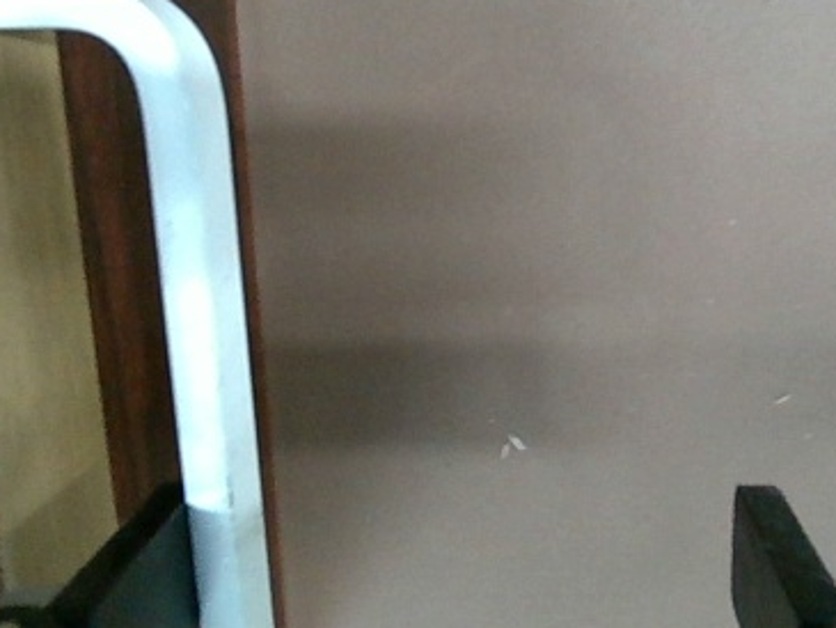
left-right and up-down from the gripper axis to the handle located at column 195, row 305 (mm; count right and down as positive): -39, -50
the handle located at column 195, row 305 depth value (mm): 130
